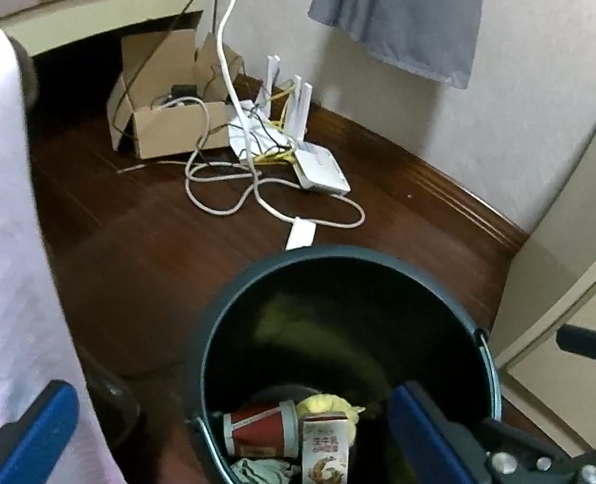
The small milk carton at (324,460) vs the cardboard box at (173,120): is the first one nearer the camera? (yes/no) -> yes
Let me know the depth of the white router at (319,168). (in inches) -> Approximately 29.8 inches.
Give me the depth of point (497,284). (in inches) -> Looks like 28.2 inches.
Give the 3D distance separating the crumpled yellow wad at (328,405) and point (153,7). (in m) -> Just about 0.868 metres.
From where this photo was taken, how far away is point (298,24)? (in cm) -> Somewhere near 78.9 centimetres.
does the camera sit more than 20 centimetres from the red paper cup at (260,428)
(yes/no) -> yes
